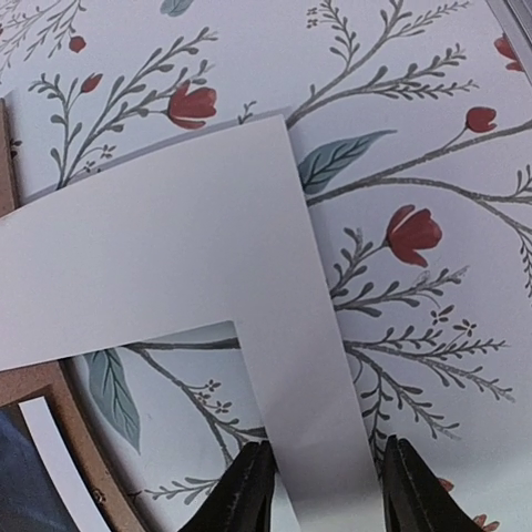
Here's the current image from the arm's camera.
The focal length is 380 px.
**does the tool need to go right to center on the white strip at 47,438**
No

